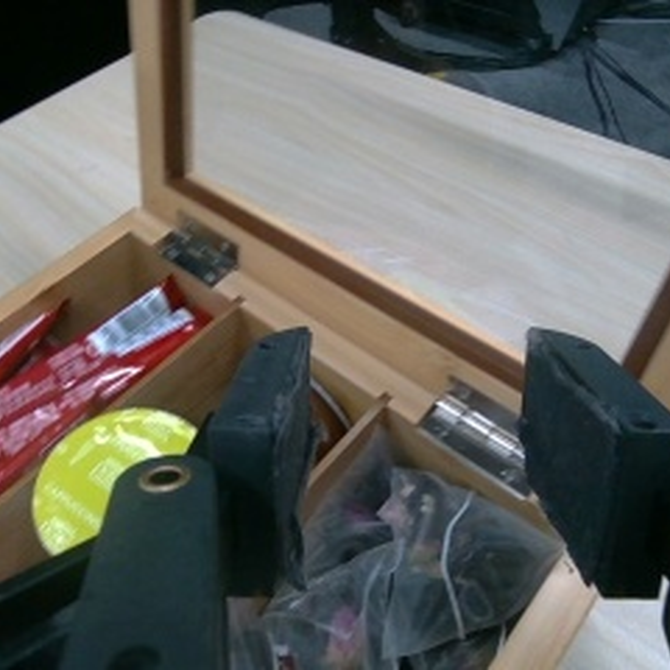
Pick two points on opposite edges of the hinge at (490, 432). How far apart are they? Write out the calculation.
True size ~ 1.8 cm
Endpoints: (472, 460), (506, 409)
Apparent size = sqrt((506 - 472)**2 + (460 - 409)**2) = 61 px
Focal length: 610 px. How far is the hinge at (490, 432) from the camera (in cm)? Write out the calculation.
Distance from the camera = focal length * true size / apparent size = 610 * 1.8 / 61 = 18.0 cm
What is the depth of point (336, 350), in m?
0.20
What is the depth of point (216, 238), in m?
0.24
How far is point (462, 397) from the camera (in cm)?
18.6
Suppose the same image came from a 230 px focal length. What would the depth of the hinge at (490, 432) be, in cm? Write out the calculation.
Distance from the camera = focal length * true size / apparent size = 230 * 1.8 / 61 = 6.8 cm
